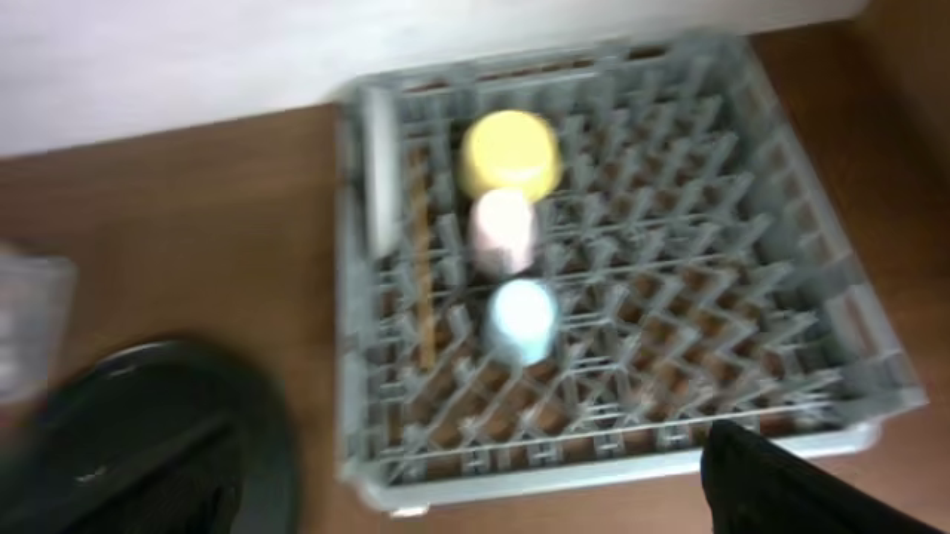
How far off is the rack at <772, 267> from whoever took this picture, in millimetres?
538

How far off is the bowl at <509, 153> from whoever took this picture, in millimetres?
536

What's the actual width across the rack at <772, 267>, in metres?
0.497

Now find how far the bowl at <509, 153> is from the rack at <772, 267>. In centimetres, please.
32.2

